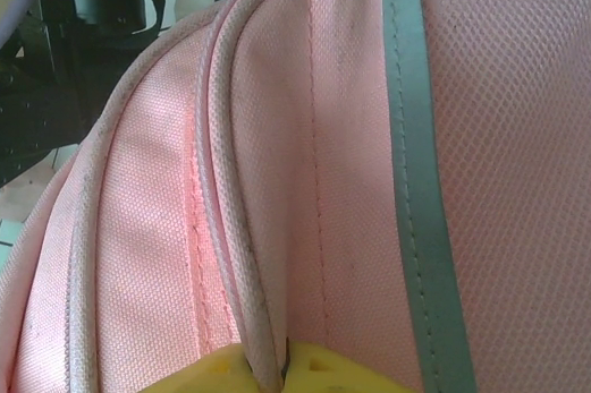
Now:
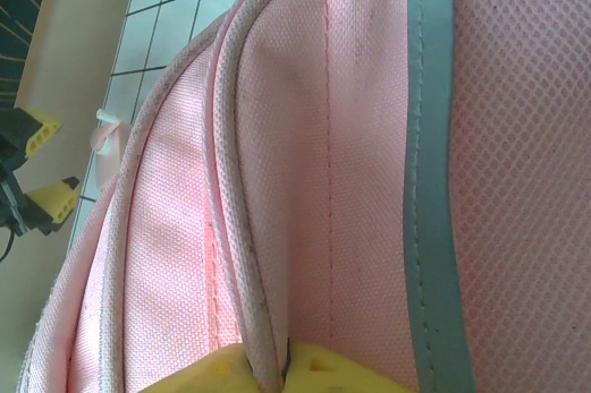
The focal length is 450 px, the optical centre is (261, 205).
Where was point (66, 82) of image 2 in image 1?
out of view
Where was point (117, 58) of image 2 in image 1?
hidden
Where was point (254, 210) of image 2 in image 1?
moved
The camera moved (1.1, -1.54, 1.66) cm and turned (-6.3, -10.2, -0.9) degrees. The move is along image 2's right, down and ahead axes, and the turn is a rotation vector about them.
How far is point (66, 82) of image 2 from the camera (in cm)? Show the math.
Same point in image 1: out of view, so can't triangulate
Estimated depth: about 71.8 cm
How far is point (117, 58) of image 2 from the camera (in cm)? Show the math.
Same point in image 1: hidden, so can't triangulate
Estimated depth: about 70.9 cm
